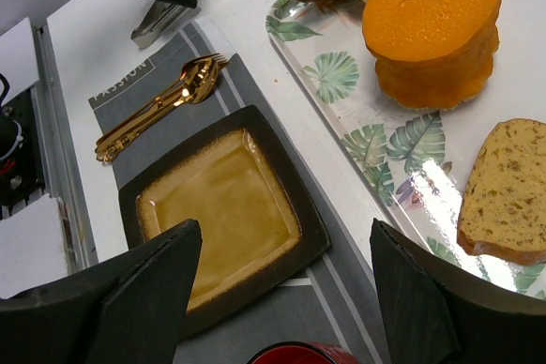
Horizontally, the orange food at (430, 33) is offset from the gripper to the right.
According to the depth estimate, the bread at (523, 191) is 28.7 centimetres from the camera.
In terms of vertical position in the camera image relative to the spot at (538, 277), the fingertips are further up.
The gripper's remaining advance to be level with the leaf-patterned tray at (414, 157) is 16.4 centimetres.
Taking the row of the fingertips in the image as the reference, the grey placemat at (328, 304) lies below it.
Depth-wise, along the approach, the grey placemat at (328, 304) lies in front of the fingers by 4.6 centimetres.
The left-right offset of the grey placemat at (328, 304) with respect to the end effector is 3.1 centimetres to the right.
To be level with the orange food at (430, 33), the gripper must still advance 20.1 centimetres.
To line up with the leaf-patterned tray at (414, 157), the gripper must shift right.
